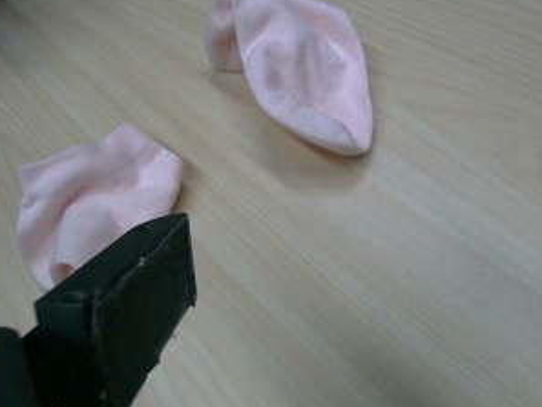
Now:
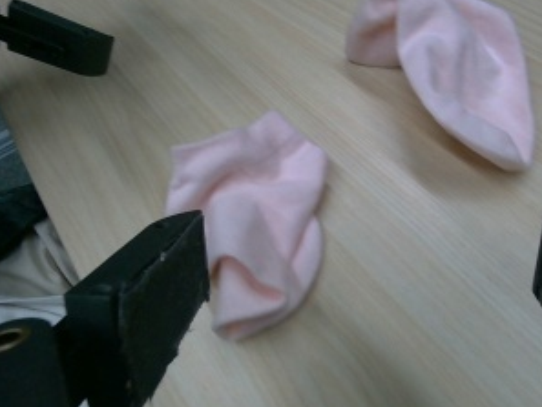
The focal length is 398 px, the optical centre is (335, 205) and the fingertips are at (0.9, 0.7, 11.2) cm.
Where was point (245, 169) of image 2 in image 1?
[100, 181]
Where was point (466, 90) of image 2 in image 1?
[312, 86]
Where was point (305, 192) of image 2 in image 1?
[159, 196]
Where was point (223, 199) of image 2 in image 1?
[74, 212]
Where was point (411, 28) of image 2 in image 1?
[251, 33]
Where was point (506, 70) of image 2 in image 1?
[351, 64]
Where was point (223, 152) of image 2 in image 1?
[70, 167]
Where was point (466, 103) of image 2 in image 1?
[312, 97]
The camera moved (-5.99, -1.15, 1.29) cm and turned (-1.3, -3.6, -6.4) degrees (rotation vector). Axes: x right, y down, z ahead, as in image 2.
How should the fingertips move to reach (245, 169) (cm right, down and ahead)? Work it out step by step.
Match in image 1: (100, 181)
Lens distortion: small
With the camera's turn undone = (100, 181) rotated by (1.3, 3.6, 6.4) degrees = (136, 149)
Disparity in x = 136 - 245 = -109 px
Pixels from centre = 136 - 335 = -199 px
Depth = (focal length * move right - pixels from centre * move ahead) / disparity = (398 * (-5.99) - (-199) * 1.29) / (-109) = (-2384.02 - (-256.71)) / (-109) = -2127.31 / (-109) = 19.5 cm
Right of the camera = (x - centre x) * depth / focal length = (245 - 335) * 19.5 / 398 = -4.4 cm
Down from the camera = (y - centre y) * depth / focal length = (169 - 205) * 19.5 / 398 = -1.8 cm
Offset = (right, down, depth) - fingertips = (-4.4, -1.8, 19.5) - (0.9, 0.7, 11.2) = (-5.3, -2.5, 8.3) cm
Is that point where the fingertips would close? no
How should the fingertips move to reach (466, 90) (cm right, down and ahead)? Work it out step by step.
Match in image 1: (312, 86)
Lens distortion: small
With the camera's turn undone = (312, 86) rotated by (1.3, 3.6, 6.4) degrees = (351, 76)
Disparity in x = 351 - 466 = -115 px
Pixels from centre = 351 - 335 = 16 px
Depth = (focal length * move right - pixels from centre * move ahead) / disparity = (398 * (-5.99) - 16 * 1.29) / (-115) = (-2384.02 - 20.64) / (-115) = -2404.66 / (-115) = 20.9 cm
Right of the camera = (x - centre x) * depth / focal length = (466 - 335) * 20.9 / 398 = 6.9 cm
Down from the camera = (y - centre y) * depth / focal length = (90 - 205) * 20.9 / 398 = -6.0 cm
Offset = (right, down, depth) - fingertips = (6.9, -6.0, 20.9) - (0.9, 0.7, 11.2) = (6.0, -6.7, 9.7) cm
Is that point where the fingertips would close? no
